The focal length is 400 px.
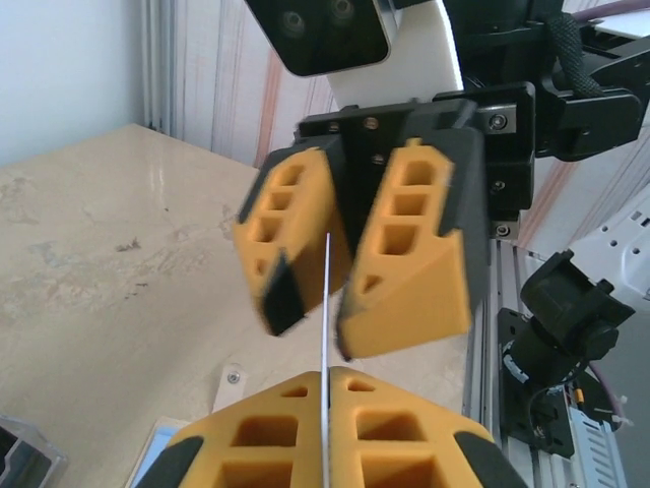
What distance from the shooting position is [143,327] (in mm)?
404

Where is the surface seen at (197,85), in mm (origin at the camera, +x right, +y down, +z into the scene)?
(-250, -314, 797)

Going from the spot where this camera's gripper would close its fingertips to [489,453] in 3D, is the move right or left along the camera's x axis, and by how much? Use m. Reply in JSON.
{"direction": "right", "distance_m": 0.024}

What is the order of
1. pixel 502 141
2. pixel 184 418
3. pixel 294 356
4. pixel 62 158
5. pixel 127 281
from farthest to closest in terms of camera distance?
pixel 62 158 → pixel 127 281 → pixel 294 356 → pixel 184 418 → pixel 502 141

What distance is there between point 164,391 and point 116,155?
0.49 meters

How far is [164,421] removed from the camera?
331 millimetres

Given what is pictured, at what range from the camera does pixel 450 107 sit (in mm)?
132

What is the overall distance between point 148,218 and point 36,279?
0.17 meters

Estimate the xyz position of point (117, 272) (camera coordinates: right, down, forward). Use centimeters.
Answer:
(-23.7, 3.7, 45.9)

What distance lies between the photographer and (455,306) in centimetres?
10.8

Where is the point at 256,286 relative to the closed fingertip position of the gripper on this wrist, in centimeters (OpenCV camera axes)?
(-2.0, -2.1, 2.3)

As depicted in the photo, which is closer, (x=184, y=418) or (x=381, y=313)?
(x=381, y=313)

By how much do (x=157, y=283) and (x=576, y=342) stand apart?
17.63 inches

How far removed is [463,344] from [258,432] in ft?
1.52

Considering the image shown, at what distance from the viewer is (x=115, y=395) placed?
340 millimetres

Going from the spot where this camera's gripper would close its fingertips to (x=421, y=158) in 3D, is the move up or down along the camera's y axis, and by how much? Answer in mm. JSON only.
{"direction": "up", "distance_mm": 60}

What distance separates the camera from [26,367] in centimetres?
34.3

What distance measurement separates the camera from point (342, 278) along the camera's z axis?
159 mm

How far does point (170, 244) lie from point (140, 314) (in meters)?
0.13

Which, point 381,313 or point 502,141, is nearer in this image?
point 381,313

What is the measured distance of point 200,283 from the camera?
474mm

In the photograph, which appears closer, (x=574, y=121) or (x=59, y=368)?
(x=574, y=121)

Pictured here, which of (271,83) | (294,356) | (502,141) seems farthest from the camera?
(271,83)

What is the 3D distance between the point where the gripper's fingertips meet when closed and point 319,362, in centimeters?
33.7

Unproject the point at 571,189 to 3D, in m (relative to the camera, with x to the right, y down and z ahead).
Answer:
(0.413, -0.085, 0.647)

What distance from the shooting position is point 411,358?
0.45 m

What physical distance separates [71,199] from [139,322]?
261 mm
